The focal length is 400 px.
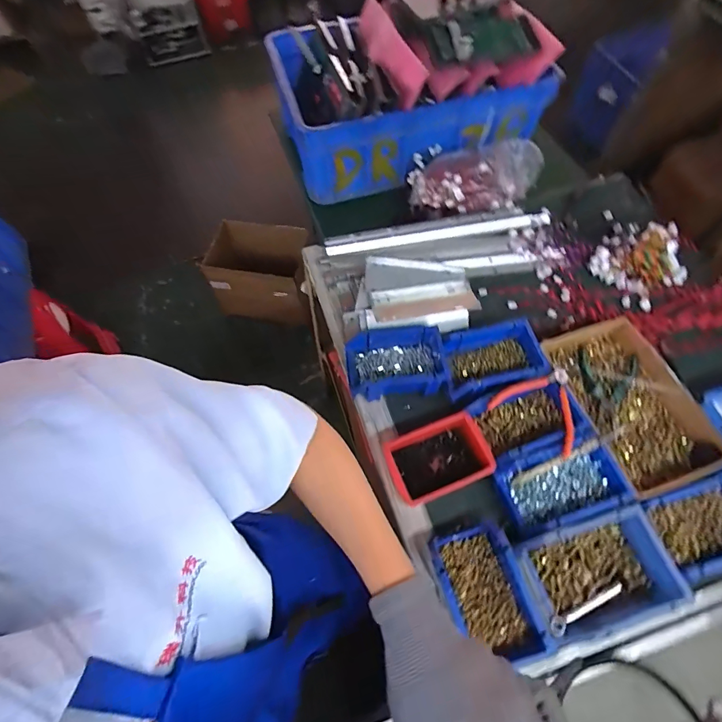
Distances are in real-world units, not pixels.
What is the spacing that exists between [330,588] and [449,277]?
52.2 cm

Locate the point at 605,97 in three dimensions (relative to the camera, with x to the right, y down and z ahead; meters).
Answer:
(1.202, -1.295, 1.981)

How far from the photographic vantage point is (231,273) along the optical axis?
148.0 centimetres

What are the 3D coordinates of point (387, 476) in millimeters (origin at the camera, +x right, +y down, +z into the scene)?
(42, 183, 639)

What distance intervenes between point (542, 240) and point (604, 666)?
2.348 feet

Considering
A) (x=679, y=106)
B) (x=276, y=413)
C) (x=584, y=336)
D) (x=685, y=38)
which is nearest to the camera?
(x=276, y=413)

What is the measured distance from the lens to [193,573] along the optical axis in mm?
246

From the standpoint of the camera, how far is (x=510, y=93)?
90.0 centimetres

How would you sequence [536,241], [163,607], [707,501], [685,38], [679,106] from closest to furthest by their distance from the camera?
[163,607] → [707,501] → [536,241] → [685,38] → [679,106]

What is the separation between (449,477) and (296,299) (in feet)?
3.292

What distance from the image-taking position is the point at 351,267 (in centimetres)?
81.1

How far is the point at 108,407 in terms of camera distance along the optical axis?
7.84 inches

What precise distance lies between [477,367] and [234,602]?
1.773 feet

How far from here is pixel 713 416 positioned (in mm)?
590

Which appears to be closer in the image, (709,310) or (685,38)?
(709,310)

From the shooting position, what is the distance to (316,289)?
79.7 cm

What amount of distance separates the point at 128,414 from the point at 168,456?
0.030 metres

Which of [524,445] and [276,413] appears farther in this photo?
[524,445]

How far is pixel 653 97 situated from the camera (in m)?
1.713

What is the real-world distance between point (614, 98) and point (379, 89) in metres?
1.767

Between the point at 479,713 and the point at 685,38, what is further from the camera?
the point at 685,38

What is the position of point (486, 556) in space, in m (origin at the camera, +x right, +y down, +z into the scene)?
(0.175, 0.274, 0.564)

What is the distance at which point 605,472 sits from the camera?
0.596m
